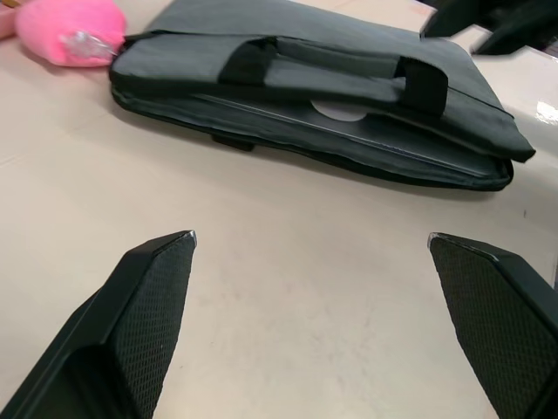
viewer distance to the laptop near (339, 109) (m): 0.284
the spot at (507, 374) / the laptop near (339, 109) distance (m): 0.245
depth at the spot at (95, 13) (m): 0.319
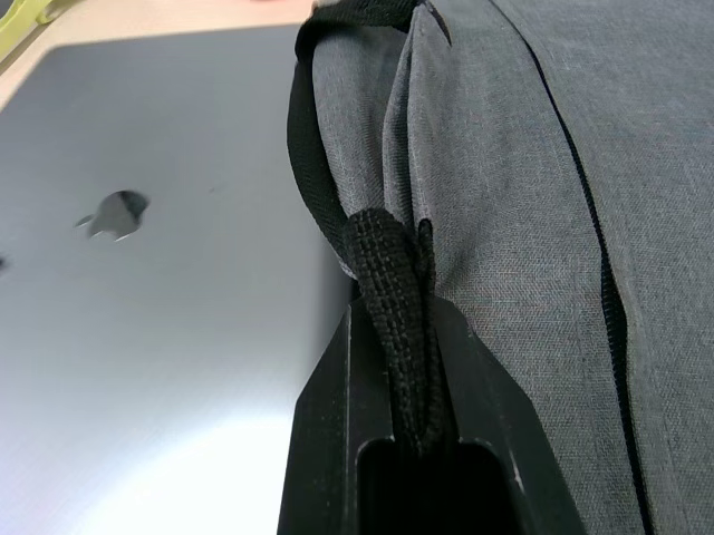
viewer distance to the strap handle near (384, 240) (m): 0.079
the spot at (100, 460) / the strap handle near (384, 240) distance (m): 0.118
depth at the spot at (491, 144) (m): 0.136
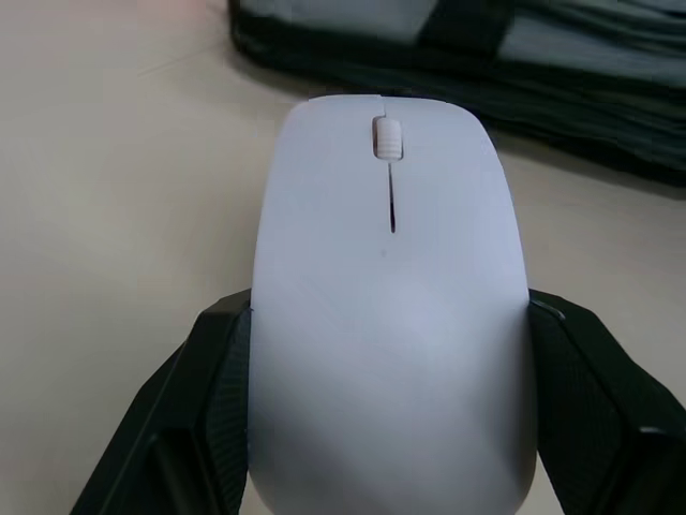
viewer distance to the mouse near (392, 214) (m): 0.085
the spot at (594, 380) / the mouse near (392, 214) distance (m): 0.044
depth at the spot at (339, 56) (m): 0.215
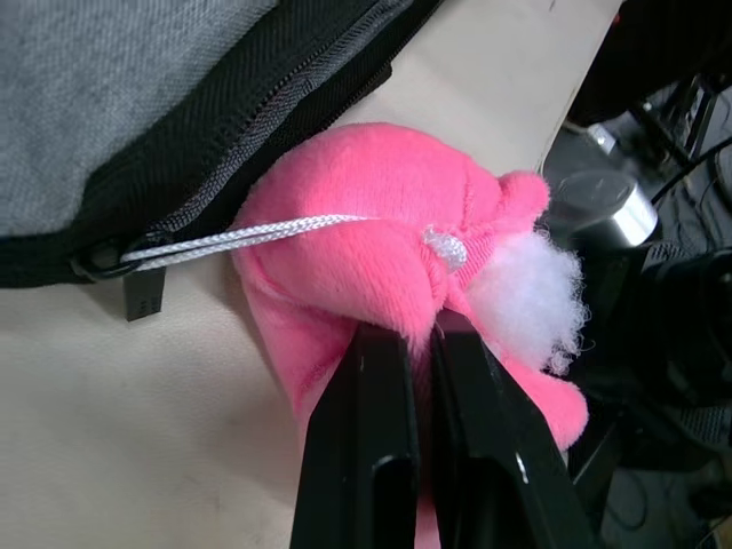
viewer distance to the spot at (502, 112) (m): 0.173
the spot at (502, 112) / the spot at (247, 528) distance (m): 0.160
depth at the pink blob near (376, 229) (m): 0.083
